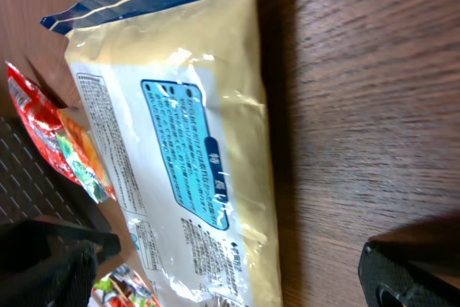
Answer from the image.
[request] Does a leftward nudge carry the red snack bag located at [37, 110] toward the centre or away from the centre of the image?
[reply] away from the centre
[request] With columns numbered from the left edge, is the column shift that would bring the red snack bag located at [37, 110] to the centre negative or positive?
[reply] positive
